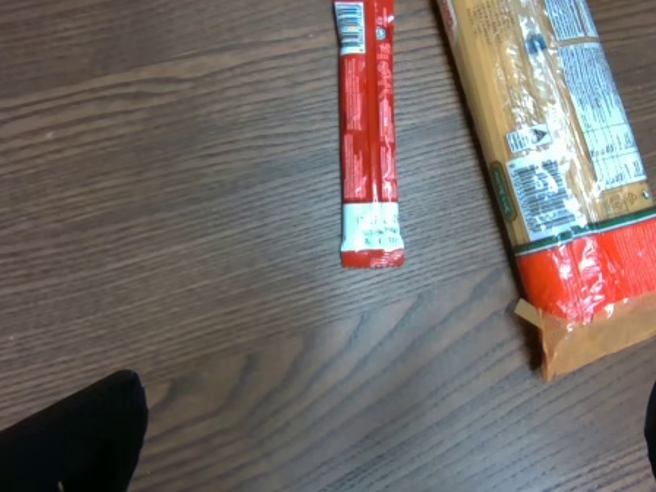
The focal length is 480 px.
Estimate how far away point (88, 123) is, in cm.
24.1
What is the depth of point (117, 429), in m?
0.09
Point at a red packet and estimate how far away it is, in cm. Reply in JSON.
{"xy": [374, 245], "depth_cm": 25.0}
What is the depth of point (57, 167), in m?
0.24
